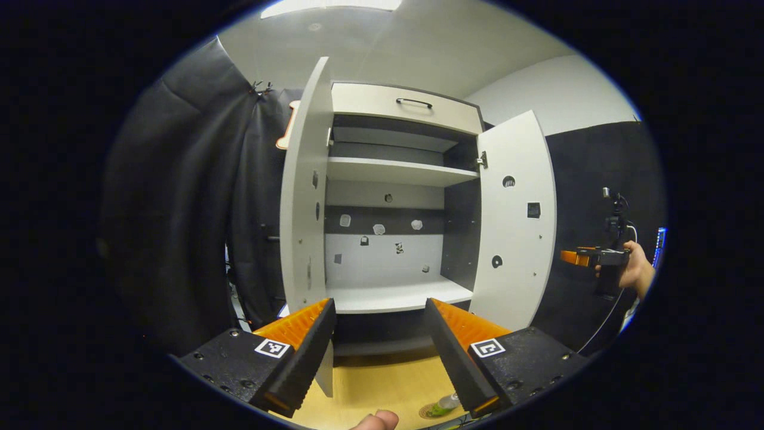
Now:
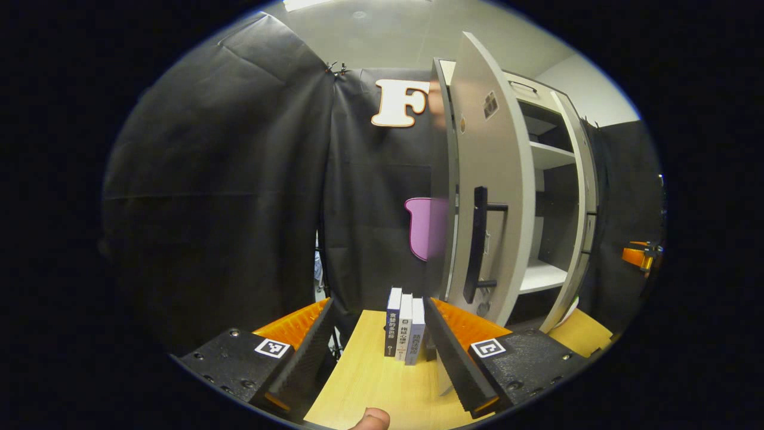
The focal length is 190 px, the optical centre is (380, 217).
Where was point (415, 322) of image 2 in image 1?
hidden
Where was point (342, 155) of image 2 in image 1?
[248, 176]
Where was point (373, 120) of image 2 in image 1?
[278, 143]
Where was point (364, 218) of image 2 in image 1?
[266, 236]
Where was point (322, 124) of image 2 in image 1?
[233, 147]
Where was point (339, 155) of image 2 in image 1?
[246, 176]
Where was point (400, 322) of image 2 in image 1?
hidden
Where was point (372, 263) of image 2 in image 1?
[276, 277]
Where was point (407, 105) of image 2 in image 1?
hidden
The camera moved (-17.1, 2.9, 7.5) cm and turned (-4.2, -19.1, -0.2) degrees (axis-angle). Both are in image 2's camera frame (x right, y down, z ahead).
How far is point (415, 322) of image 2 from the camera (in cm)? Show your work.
Match in image 1: hidden, so can't triangulate
Depth ≈ 43.7 cm
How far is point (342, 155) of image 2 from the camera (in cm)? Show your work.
Match in image 1: (248, 176)
Lens distortion: too large to triangulate
Depth ≈ 73.4 cm
